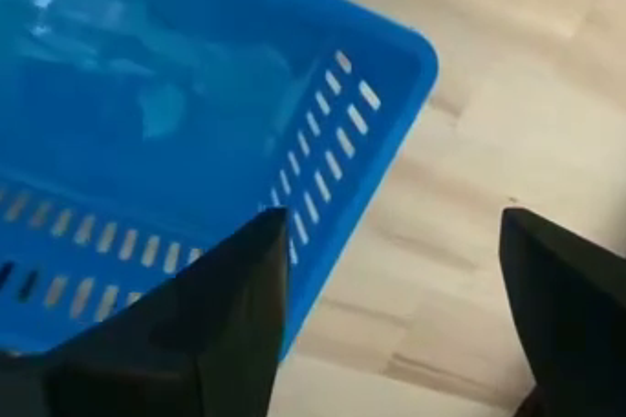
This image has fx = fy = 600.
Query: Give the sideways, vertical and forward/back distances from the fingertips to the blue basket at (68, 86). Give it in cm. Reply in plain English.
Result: Should be 10.0 cm to the left, 0.2 cm up and 8.6 cm forward.
